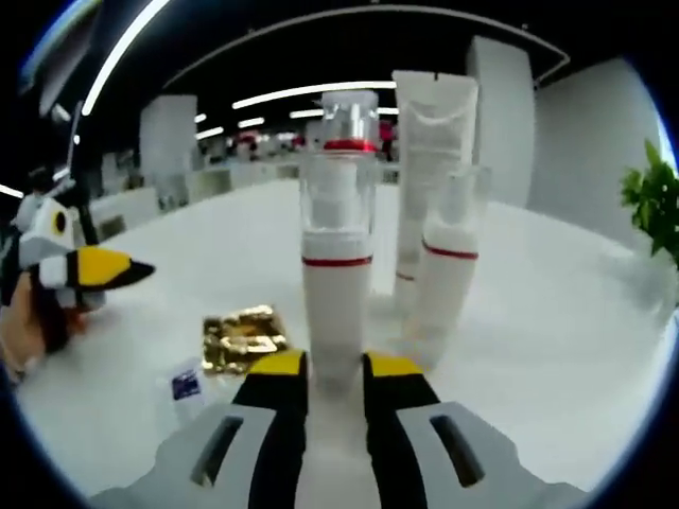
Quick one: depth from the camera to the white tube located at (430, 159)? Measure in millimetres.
127 millimetres.

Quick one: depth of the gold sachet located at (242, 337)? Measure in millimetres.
154 millimetres.

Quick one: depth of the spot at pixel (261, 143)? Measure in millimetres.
4561 millimetres.

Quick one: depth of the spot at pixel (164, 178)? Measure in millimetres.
3074 millimetres.

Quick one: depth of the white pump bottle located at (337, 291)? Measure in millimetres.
84 millimetres.

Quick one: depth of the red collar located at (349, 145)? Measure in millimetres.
133 millimetres.

